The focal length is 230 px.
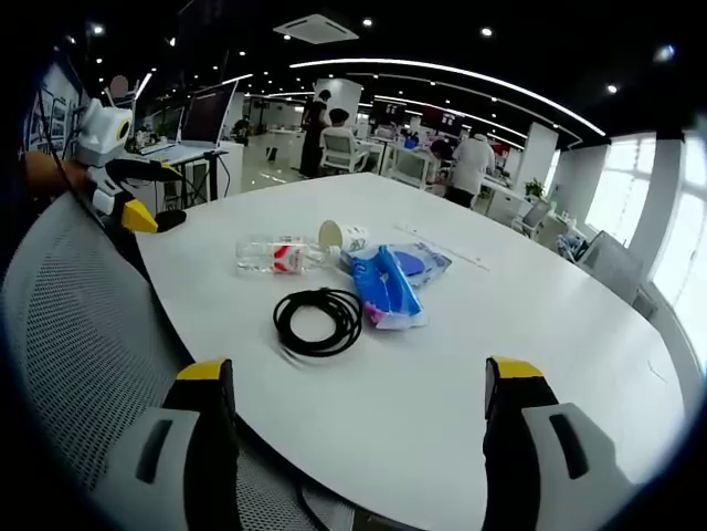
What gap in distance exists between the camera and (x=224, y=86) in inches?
21.13

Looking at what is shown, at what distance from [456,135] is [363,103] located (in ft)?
11.960

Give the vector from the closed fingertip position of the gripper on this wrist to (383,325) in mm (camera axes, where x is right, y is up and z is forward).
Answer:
(23, -31, 172)

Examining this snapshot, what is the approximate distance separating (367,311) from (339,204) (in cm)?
49.3

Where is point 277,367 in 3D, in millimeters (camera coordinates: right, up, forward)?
(-90, -121, 233)

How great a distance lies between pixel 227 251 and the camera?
1.308 ft

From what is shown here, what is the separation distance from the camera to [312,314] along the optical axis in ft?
1.032

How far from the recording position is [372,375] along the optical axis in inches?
9.79

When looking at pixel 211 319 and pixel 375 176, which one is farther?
pixel 375 176

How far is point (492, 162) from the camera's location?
2.245 m

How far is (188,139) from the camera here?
654 millimetres

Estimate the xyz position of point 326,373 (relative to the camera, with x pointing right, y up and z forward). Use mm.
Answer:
(-36, -127, 241)

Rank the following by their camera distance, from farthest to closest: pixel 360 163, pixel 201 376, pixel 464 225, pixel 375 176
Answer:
pixel 360 163 > pixel 375 176 > pixel 464 225 > pixel 201 376

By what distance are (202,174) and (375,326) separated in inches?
80.50

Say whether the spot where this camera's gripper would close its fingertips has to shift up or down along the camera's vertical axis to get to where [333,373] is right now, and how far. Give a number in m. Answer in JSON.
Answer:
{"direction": "down", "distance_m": 0.073}

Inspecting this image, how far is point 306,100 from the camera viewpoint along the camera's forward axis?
5.042 metres

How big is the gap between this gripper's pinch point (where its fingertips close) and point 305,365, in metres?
0.151

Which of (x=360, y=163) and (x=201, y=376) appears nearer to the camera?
(x=201, y=376)

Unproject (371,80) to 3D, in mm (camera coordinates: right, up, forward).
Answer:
(362, 4788, 4849)

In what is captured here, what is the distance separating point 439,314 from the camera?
0.364 metres

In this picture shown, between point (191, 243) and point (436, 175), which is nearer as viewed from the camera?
point (191, 243)

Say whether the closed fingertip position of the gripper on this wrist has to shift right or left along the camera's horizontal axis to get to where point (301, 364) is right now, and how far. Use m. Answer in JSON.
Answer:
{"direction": "left", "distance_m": 0.077}

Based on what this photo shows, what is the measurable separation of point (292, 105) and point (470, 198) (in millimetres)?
5008

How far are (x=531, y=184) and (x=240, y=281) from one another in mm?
3864

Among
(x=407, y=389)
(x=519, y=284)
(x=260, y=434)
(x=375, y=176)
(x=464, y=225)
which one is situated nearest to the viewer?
(x=260, y=434)

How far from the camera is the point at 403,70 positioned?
4.016 metres
